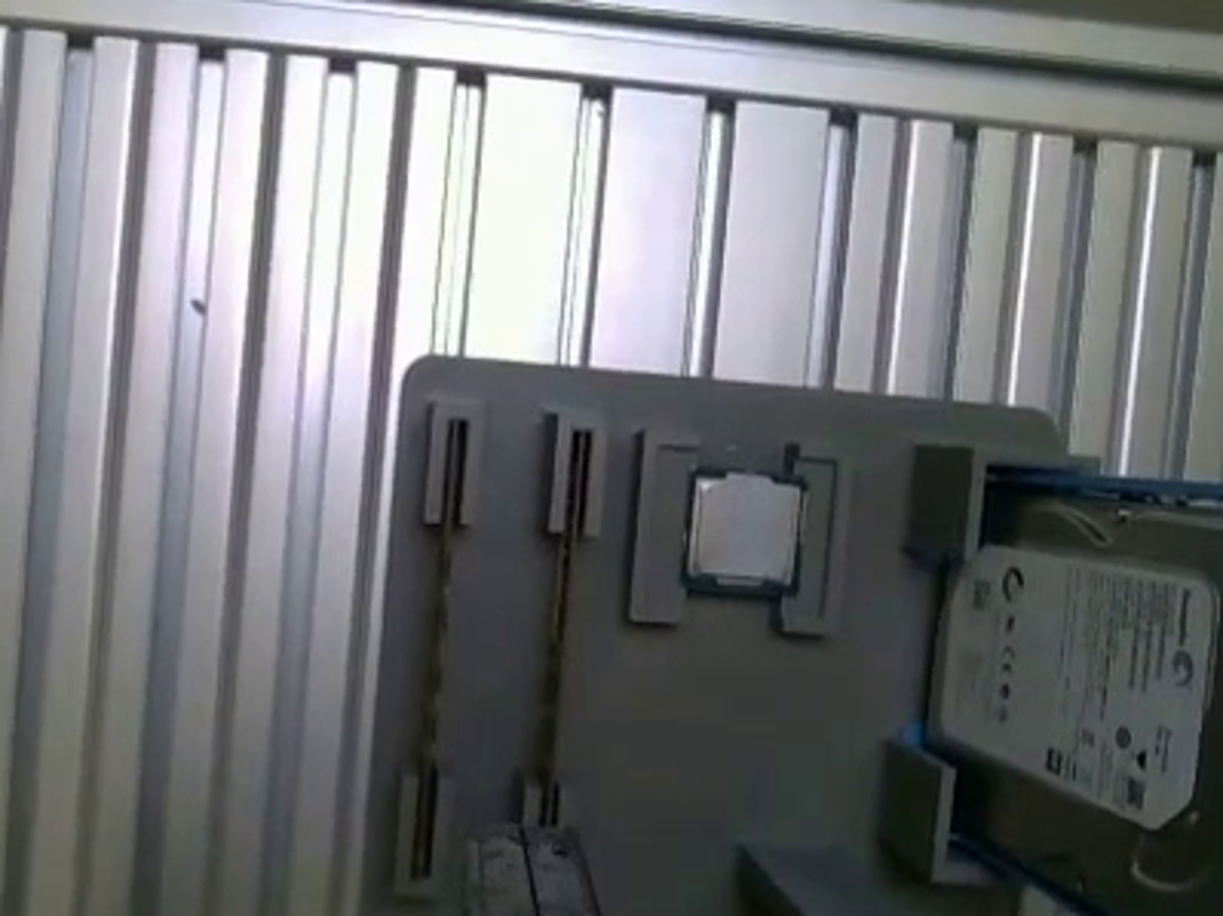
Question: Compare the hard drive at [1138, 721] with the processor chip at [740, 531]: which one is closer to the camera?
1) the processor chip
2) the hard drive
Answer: 2

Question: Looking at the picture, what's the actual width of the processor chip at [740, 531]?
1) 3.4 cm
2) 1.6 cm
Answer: 1

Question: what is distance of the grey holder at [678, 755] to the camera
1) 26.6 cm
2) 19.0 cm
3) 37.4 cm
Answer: 3

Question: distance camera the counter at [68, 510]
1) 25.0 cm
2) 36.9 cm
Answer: 2

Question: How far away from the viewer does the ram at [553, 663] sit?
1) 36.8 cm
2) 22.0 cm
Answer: 1

